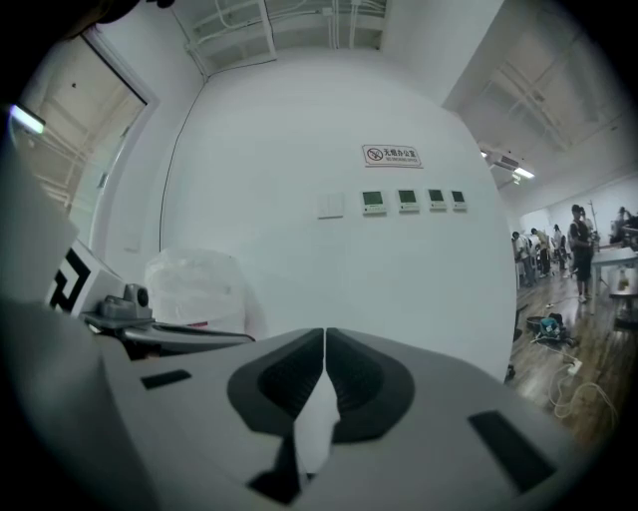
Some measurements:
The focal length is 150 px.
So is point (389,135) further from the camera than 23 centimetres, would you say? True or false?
True.
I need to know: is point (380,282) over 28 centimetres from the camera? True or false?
True.
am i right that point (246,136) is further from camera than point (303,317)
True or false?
True.
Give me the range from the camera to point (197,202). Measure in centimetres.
Approx. 50.7 centimetres.
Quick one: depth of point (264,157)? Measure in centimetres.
Approx. 51.9 centimetres.
